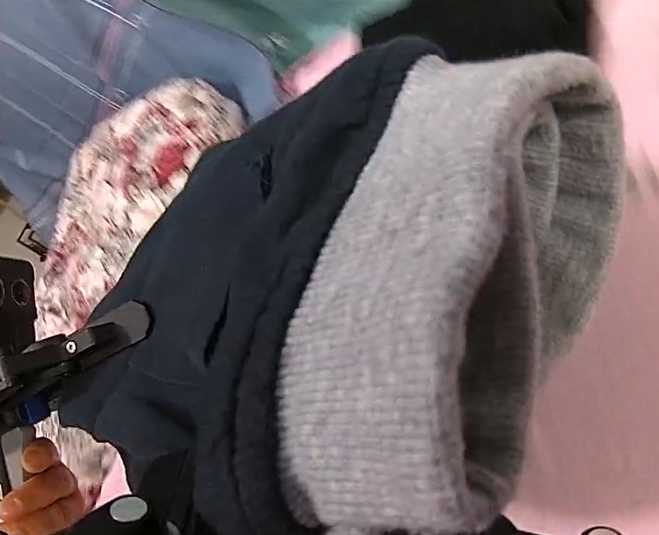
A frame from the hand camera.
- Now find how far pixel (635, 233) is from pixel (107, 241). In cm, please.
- approximately 67.3 centimetres
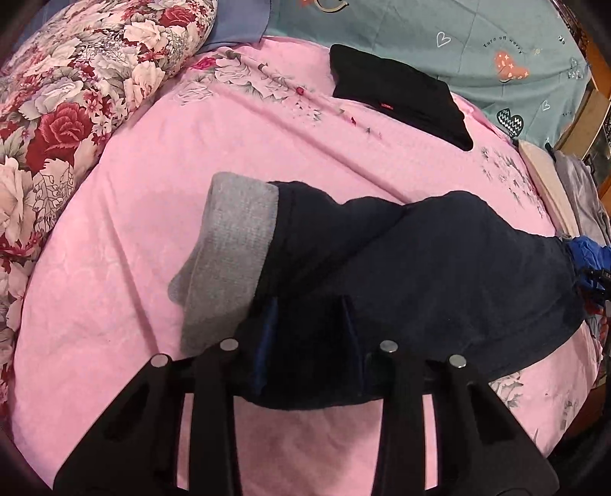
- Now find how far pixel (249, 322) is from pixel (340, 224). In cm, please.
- approximately 7.5 centimetres
